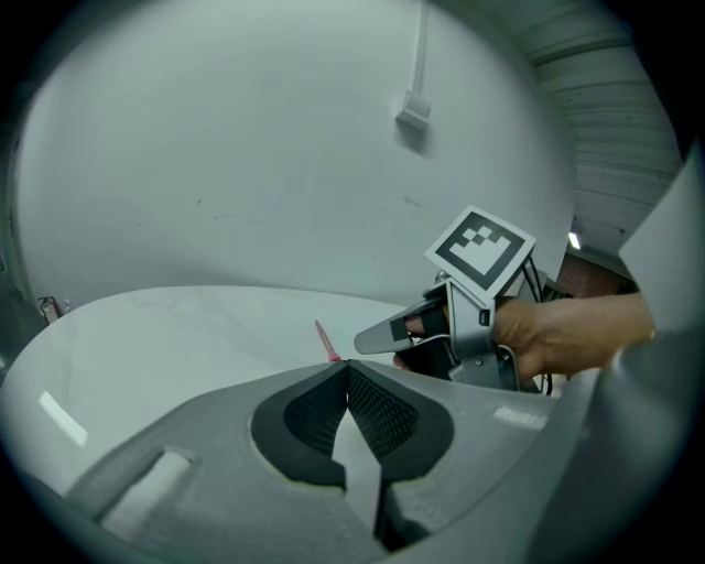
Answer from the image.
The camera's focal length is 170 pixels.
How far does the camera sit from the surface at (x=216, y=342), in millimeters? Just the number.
226
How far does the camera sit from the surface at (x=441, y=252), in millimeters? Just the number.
121
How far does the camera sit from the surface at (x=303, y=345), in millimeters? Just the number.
281
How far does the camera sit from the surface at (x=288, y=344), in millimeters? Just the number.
273
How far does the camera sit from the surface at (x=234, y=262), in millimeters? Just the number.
405
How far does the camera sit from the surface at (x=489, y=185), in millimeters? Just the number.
486
